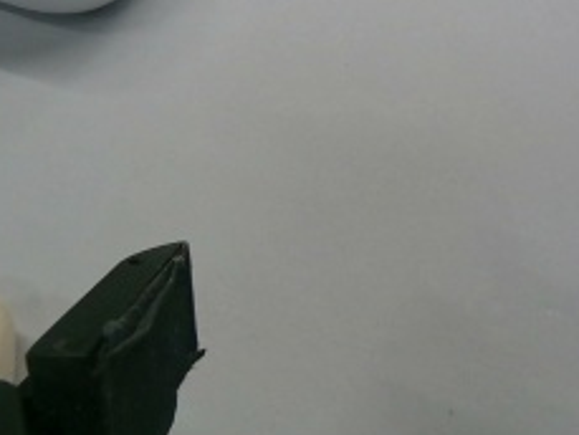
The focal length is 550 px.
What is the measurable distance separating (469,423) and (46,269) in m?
0.14

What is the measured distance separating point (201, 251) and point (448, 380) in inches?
3.44

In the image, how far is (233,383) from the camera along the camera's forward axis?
0.512 feet

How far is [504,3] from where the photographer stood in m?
0.24

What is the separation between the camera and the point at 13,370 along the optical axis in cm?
15.2

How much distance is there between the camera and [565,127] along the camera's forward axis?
19.5cm

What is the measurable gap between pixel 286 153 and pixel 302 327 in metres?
0.07

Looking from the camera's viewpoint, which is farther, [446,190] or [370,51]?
[370,51]

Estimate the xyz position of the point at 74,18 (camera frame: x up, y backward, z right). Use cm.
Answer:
(8.7, -25.7, -9.4)

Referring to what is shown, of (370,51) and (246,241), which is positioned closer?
(246,241)

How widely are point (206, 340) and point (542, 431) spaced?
0.322ft

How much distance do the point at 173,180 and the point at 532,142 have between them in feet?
0.42

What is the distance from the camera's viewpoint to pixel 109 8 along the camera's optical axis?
0.851 feet

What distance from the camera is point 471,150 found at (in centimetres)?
19.3

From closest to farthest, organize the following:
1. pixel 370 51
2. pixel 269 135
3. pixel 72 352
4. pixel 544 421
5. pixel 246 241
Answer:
pixel 72 352 < pixel 544 421 < pixel 246 241 < pixel 269 135 < pixel 370 51

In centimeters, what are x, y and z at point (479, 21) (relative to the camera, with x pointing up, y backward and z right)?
(8.4, -23.2, 8.2)

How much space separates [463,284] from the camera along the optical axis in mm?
165

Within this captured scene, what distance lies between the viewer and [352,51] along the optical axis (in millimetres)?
229

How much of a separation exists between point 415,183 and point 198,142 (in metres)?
0.08

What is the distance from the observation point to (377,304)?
0.540 feet

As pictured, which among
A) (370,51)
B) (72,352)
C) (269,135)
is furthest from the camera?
(370,51)

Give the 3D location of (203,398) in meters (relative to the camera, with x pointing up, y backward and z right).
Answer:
(-0.051, -0.154, -0.024)

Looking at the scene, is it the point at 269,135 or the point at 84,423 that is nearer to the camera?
the point at 84,423
